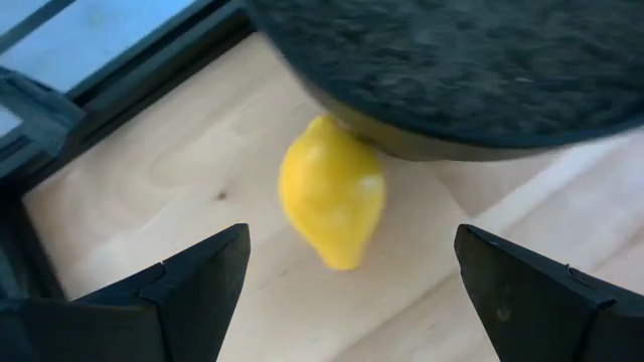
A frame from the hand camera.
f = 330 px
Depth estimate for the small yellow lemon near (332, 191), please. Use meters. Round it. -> 0.13 meters
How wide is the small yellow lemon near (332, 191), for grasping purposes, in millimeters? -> 50 millimeters
